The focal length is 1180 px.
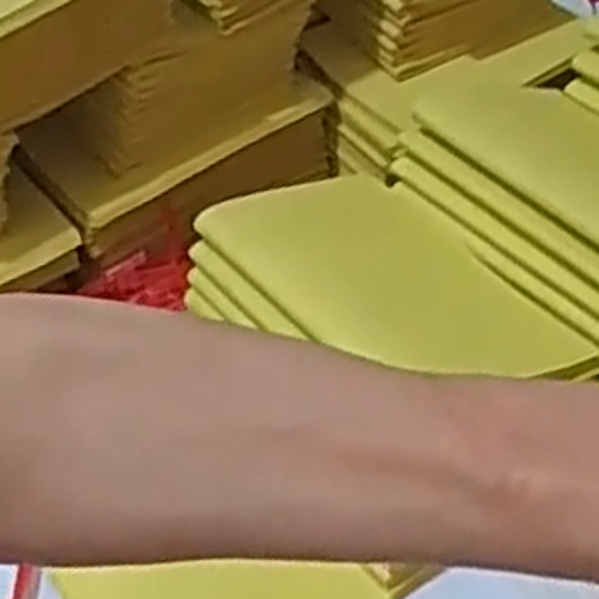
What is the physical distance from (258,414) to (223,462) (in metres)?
0.015

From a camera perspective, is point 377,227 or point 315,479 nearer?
point 315,479

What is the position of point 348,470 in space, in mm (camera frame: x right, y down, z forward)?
(12, 41, 294)

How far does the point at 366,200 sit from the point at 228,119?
9.2 cm

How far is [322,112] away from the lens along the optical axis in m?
0.693

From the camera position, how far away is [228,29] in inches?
24.35

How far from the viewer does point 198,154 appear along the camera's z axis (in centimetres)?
64.3

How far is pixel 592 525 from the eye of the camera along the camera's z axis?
29.2cm

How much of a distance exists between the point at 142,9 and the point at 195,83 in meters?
0.063

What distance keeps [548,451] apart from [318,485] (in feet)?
0.187

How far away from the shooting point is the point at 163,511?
29.8 centimetres

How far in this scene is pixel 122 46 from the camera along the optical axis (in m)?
0.575

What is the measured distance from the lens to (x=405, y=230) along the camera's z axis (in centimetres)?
62.3

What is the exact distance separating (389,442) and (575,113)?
426 millimetres

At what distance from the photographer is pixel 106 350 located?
0.304 meters

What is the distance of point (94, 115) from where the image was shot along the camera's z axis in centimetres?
59.9

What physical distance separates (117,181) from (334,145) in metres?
0.150

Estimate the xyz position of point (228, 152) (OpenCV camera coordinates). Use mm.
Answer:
(-39, -82, 654)

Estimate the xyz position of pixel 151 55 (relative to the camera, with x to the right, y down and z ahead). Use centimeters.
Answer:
(-7.5, -12.4, 59.1)
